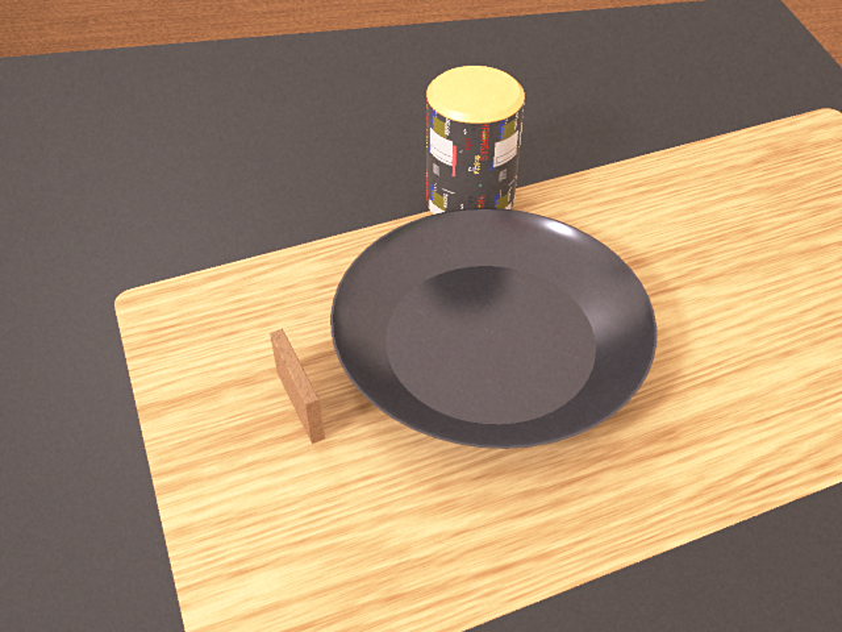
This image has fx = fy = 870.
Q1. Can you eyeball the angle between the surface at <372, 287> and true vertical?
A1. Roughly 55°.

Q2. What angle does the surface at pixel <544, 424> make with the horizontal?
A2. Roughly 32°.

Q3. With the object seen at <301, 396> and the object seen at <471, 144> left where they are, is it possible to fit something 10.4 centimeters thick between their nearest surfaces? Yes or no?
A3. Yes.

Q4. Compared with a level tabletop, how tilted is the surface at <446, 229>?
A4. Roughly 39°.

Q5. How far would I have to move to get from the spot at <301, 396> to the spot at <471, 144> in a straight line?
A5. Roughly 23.5 centimeters.

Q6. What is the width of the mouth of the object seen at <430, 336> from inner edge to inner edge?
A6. Roughly 22.2 centimeters.

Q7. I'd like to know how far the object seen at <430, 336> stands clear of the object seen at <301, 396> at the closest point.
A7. Roughly 2.6 centimeters.

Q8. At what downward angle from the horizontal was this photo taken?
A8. Roughly 47°.

